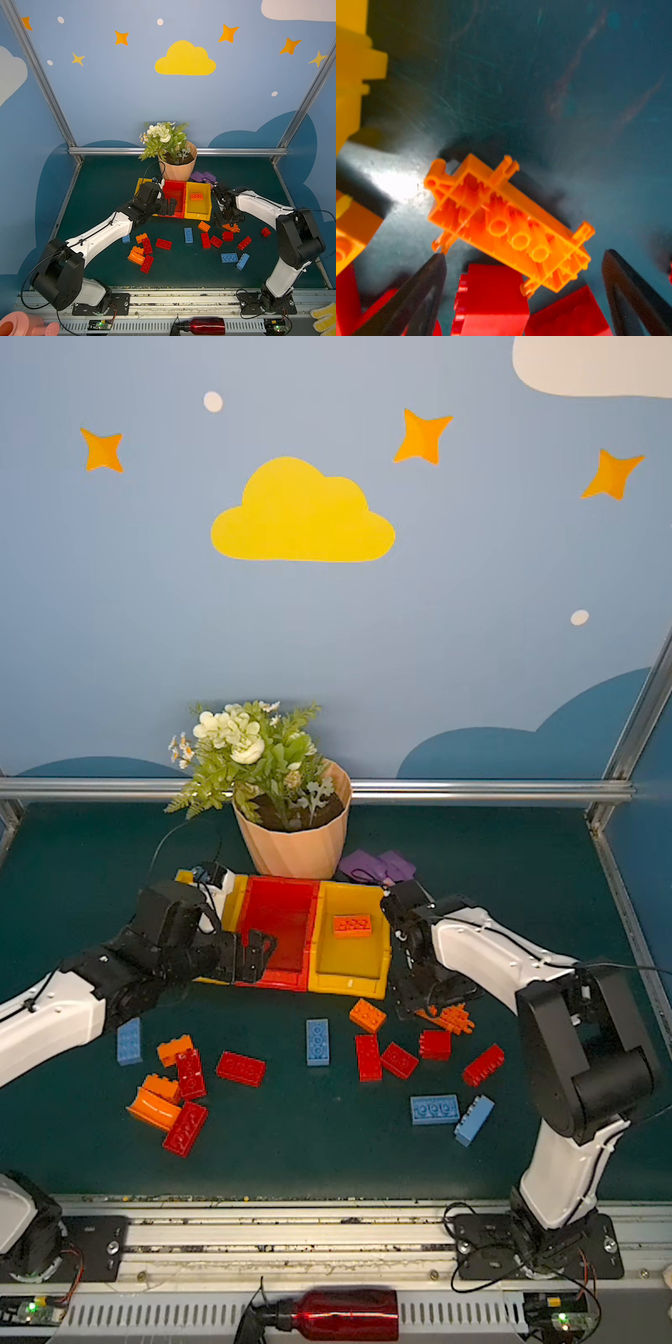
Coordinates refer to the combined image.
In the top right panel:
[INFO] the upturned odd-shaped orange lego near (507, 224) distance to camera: 97 millimeters
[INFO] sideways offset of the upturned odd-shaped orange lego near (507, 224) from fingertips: 4 millimeters to the left
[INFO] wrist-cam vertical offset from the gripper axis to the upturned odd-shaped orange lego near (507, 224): 14 millimeters up
